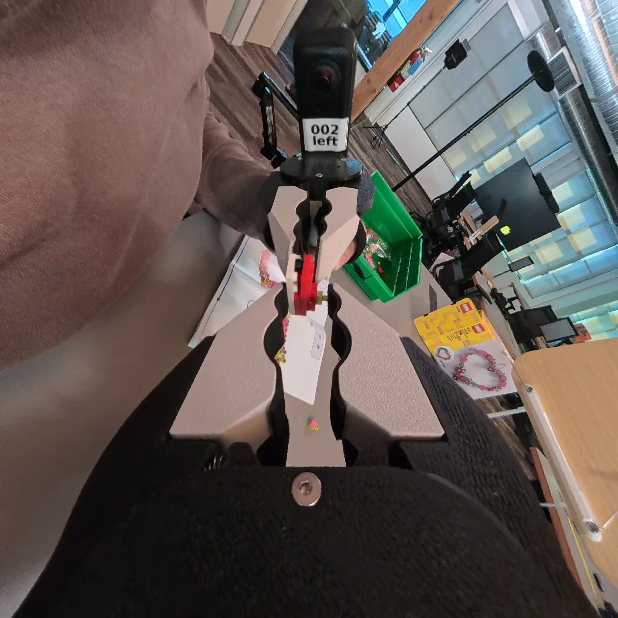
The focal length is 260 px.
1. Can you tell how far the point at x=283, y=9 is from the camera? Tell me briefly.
The z-distance from the camera to the point at x=283, y=9 is 2923 mm.
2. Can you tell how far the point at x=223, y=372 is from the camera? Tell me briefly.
The z-distance from the camera to the point at x=223, y=372 is 81 mm.
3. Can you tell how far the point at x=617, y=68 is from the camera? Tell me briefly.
The z-distance from the camera to the point at x=617, y=68 is 3308 mm.
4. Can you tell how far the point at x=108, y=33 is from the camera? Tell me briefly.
The z-distance from the camera to the point at x=108, y=33 is 126 mm.
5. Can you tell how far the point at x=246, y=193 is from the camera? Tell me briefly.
The z-distance from the camera to the point at x=246, y=193 is 301 mm.
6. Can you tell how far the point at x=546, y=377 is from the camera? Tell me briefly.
The z-distance from the camera to the point at x=546, y=377 is 473 mm.
